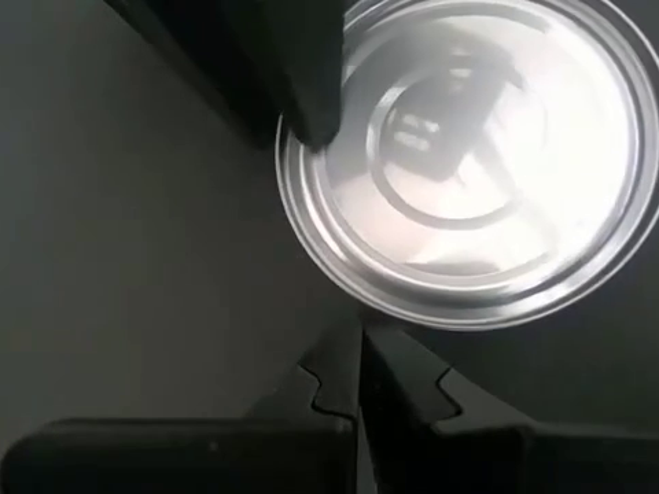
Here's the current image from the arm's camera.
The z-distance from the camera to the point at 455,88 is 0.127 meters.
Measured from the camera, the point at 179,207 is 0.153 meters away.
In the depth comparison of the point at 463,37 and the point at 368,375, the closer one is the point at 368,375.
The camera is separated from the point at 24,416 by 0.155 meters.
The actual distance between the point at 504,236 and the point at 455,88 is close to 0.044 meters.
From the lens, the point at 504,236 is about 0.123 meters away.
